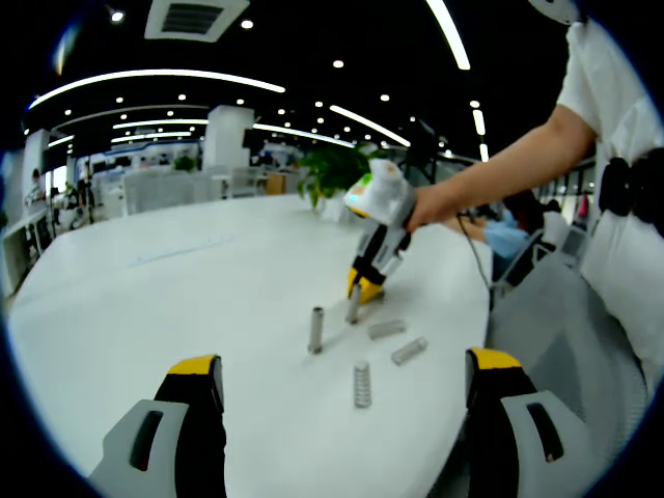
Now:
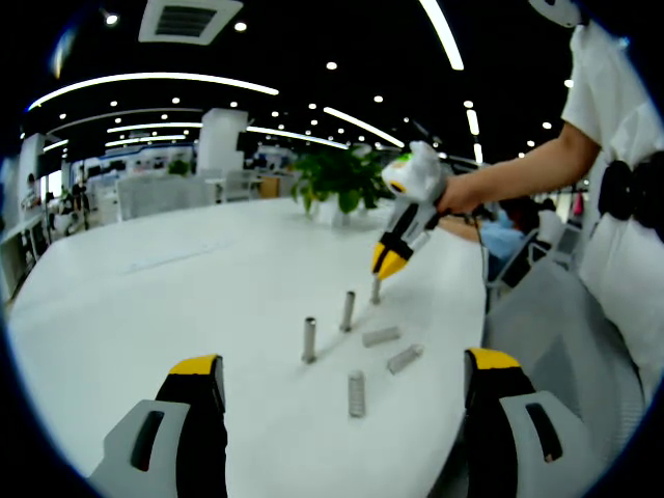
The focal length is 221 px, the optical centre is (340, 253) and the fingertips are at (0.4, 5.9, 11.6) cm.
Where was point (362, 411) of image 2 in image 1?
[368, 402]
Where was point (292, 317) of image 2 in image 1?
[295, 310]
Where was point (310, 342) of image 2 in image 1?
[317, 333]
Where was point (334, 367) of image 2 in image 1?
[340, 358]
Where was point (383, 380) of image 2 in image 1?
[388, 371]
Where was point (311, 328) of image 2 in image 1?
[319, 318]
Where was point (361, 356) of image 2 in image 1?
[367, 348]
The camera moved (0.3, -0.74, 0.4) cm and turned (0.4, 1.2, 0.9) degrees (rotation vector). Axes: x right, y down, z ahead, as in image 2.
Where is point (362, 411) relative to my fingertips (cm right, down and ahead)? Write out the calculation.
In image 1: (368, 402)
Lens distortion: too large to triangulate
Estimated depth ≈ 16.8 cm
Right of the camera ≈ 2.1 cm
Down from the camera ≈ 14.9 cm
From the fingertips = (right, down, depth) − fingertips = (2.1, 14.9, 16.8) − (0.4, 5.9, 11.6) = (1.7, 9.0, 5.2) cm
Between the fingers? no
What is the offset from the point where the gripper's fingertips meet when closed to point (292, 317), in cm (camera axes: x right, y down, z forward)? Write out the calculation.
In image 1: (295, 310)
Lens distortion: small
Without the rotation = (295, 310) rotated by (-0.4, -1.2, -0.9) degrees = (291, 313)
Disparity in y = 313 − 317 = -4 px, too small to triangulate
Estimated depth ≈ 29.4 cm
Right of the camera ≈ -6.8 cm
Down from the camera ≈ 9.0 cm
From the fingertips = (right, down, depth) − fingertips = (-6.8, 9.0, 29.4) − (0.4, 5.9, 11.6) = (-7.2, 3.1, 17.8) cm
Between the fingers? no
